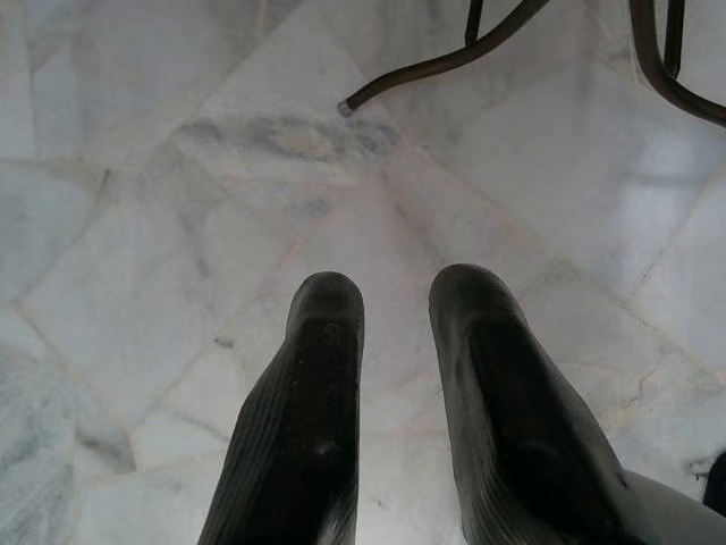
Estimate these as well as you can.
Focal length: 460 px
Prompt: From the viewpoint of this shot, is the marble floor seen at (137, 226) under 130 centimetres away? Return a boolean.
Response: True

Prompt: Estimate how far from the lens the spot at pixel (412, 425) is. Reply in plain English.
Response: Close to 64.7 centimetres.

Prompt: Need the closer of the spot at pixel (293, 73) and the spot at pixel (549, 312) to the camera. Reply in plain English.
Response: The spot at pixel (549, 312) is closer to the camera.

